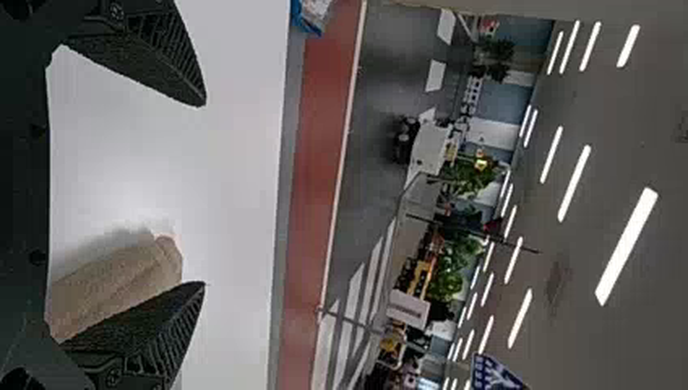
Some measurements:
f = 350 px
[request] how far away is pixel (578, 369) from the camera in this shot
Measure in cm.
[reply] 387.1 cm.
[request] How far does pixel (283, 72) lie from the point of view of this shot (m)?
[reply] 0.455 m.
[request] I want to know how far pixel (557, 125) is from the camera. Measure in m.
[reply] 7.990 m.
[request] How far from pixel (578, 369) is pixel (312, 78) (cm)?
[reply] 421.5 cm.
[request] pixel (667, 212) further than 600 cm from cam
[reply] Nope.
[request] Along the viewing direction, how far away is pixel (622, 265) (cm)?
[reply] 346.5 cm.
